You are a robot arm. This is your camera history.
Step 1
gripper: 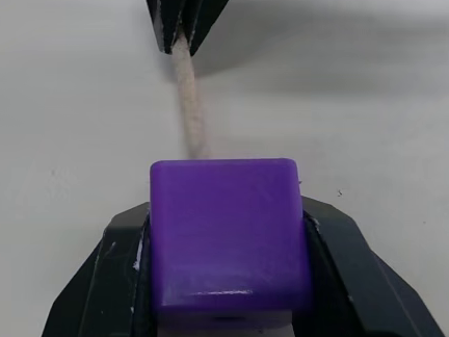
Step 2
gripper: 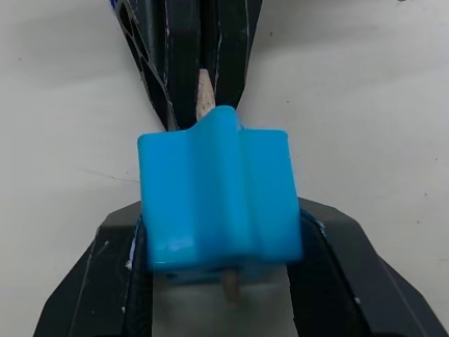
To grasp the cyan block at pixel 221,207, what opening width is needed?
3.0 cm
